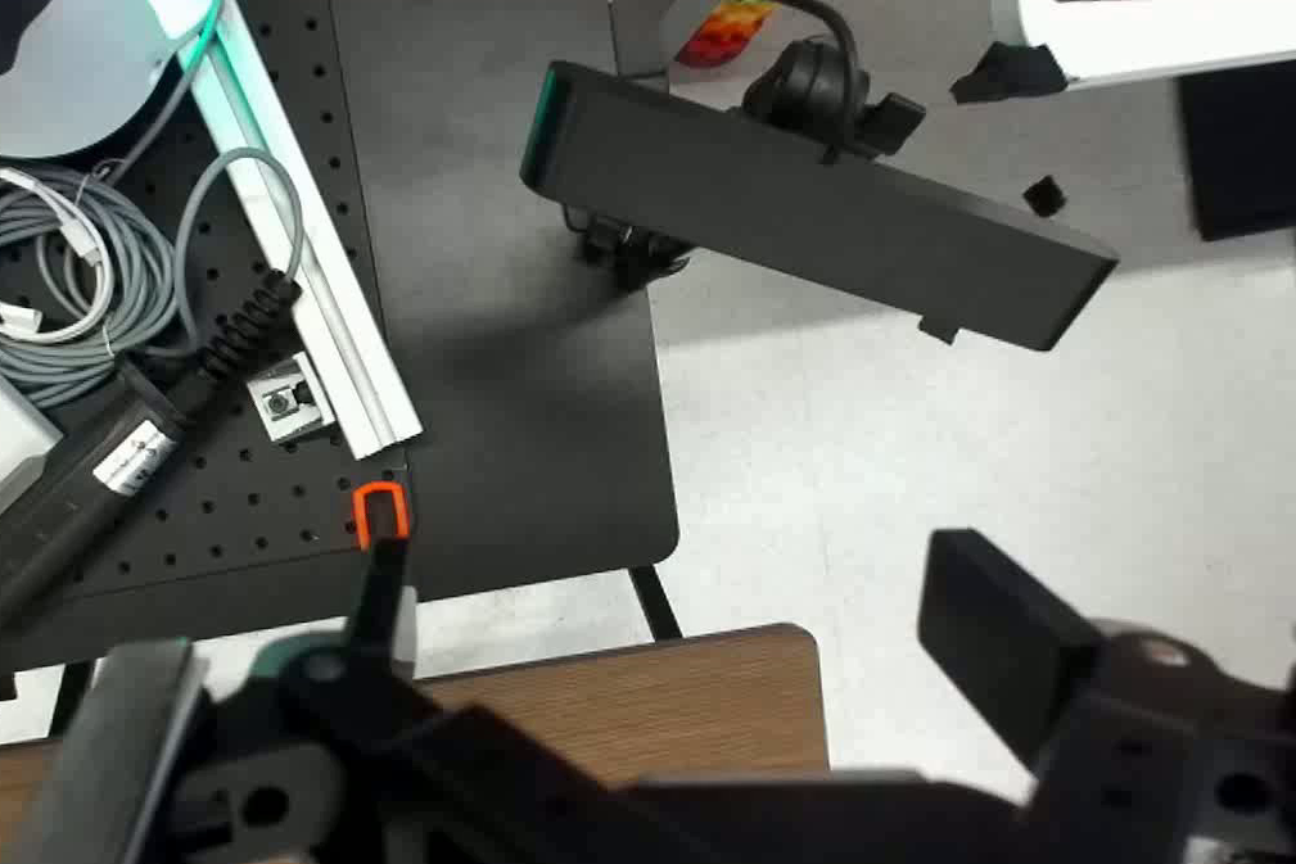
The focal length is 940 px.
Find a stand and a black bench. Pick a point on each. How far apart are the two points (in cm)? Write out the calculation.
Stand: pixel (811, 207), depth ≈ 26.8 cm
Black bench: pixel (527, 449), depth ≈ 56.2 cm
Gap in the image plane ≈ 10.1 cm
Depth gap = 56.2 - 26.8 = 29.4 cm
Straight-line distance = √(gap in the image plane² + depth gap²) = √(10.1² + 29.4²) = 31.1 cm
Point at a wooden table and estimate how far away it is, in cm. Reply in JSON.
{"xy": [709, 700], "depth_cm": 62.6}
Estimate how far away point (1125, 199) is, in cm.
139.0
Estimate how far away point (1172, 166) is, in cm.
139.1
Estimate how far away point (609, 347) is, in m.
0.563
